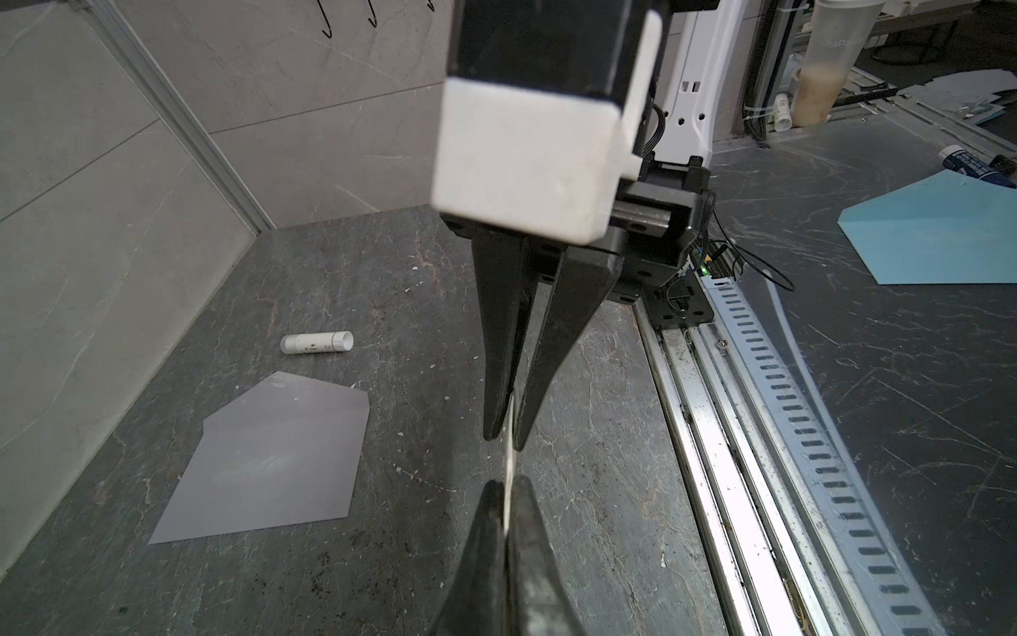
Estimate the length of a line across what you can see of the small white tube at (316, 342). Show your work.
Real size ≈ 10.4 cm
Opposite edges: (280, 344), (352, 341)
Size in pixels = √((352 − 280)² + (344 − 341)²) = 72 px
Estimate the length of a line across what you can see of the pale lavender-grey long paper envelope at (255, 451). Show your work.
Real size ≈ 15.6 cm
Opposite edges: (247, 391), (266, 527)
Size in pixels = √((266 − 247)² + (527 − 391)²) = 137 px
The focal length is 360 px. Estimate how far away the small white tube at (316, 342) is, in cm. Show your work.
Depth = focal length × real size ÷ size in pixels = 360 × 10.4 ÷ 72 = 52.0 cm
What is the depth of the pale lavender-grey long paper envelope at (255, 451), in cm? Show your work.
Depth = focal length × real size ÷ size in pixels = 360 × 15.6 ÷ 137 = 41.0 cm
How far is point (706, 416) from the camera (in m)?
0.35
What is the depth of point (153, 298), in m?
0.58
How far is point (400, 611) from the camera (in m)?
0.30
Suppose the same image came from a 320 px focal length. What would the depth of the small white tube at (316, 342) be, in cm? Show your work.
Depth = focal length × real size ÷ size in pixels = 320 × 10.4 ÷ 72 = 46.2 cm
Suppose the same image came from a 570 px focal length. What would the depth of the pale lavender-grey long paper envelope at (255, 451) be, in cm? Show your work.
Depth = focal length × real size ÷ size in pixels = 570 × 15.6 ÷ 137 = 64.9 cm
